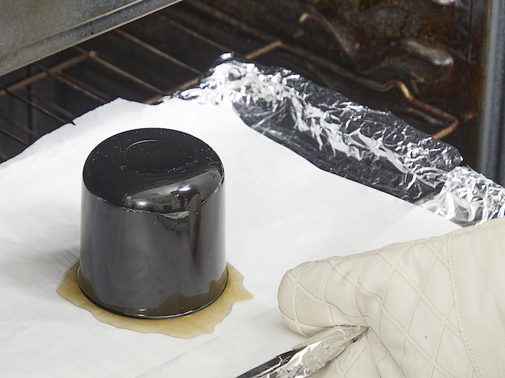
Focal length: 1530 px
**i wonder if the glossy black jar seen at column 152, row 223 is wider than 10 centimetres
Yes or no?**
No.

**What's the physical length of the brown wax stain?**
11.1 centimetres.

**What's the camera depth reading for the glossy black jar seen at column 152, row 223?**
82.8 centimetres.

